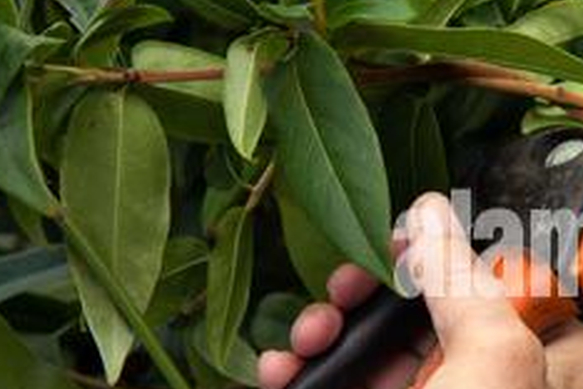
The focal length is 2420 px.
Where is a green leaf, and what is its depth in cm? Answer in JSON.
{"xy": [115, 210], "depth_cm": 87.9}
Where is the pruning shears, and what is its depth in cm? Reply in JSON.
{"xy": [569, 263], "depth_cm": 85.4}
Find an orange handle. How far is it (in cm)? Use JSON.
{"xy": [531, 312], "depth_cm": 86.5}
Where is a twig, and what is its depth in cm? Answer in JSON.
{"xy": [369, 76], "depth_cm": 88.6}
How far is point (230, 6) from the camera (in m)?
0.861
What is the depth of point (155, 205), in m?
0.884
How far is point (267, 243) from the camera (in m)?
1.044
